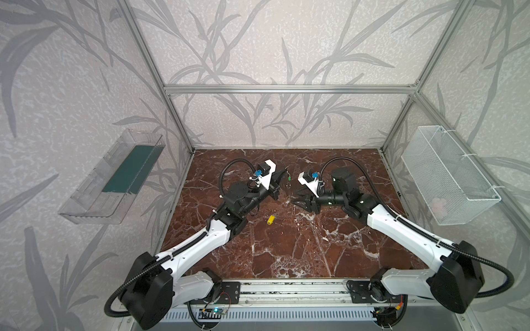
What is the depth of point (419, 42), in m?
0.835
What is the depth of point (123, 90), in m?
0.745
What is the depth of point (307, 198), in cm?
66.3
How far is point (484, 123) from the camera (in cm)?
68.3
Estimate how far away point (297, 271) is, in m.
0.806
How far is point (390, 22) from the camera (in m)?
0.781
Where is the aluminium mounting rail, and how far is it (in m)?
(270, 293), 0.769 m
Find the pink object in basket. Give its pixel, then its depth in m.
(439, 207), 0.745 m
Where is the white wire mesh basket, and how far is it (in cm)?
(451, 195), 78.2 cm
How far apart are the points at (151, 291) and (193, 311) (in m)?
0.419
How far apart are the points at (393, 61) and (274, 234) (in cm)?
92.4
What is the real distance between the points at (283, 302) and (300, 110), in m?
0.873
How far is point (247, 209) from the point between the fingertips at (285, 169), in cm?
18.7
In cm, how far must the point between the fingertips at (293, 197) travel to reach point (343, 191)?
19.3
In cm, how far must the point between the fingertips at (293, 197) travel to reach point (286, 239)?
26.0
